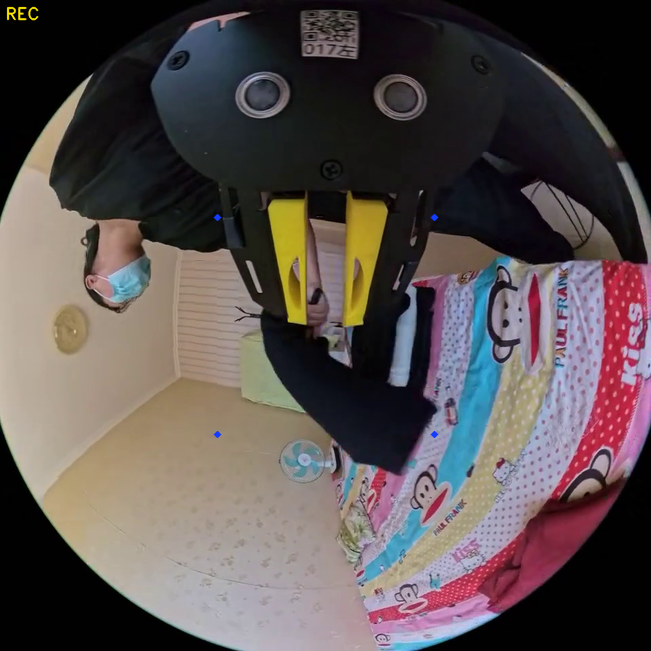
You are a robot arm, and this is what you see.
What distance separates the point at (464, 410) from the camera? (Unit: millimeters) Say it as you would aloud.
Two hundred sixty-seven millimetres
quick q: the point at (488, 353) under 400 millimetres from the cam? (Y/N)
Y
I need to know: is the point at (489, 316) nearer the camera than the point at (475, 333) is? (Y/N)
Y
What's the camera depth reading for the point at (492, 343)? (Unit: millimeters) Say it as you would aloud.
Two hundred twenty-eight millimetres
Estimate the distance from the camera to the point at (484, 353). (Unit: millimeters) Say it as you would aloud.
Two hundred forty-five millimetres
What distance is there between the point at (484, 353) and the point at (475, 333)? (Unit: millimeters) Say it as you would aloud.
Thirty-nine millimetres
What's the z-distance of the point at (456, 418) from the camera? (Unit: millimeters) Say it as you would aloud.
Two hundred eighty-four millimetres
